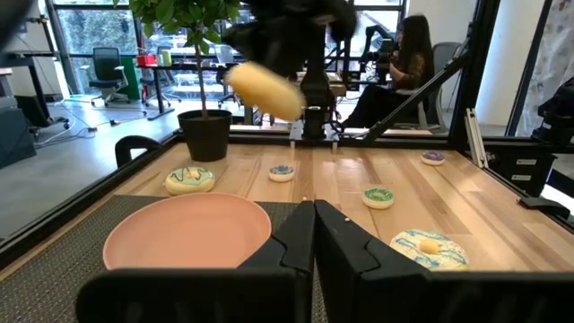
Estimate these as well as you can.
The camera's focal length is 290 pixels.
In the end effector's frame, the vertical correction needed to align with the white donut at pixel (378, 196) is 15.4 centimeters down.
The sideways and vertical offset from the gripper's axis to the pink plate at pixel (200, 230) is 13.1 centimeters left and 16.2 centimeters down.
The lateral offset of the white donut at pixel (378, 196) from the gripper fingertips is 13.2 centimeters right.
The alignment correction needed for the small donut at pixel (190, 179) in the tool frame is 17.8 centimeters left and 13.6 centimeters down.
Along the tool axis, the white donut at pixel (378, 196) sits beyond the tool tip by 32.8 centimeters.
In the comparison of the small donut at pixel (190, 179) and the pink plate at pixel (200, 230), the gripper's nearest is the pink plate.
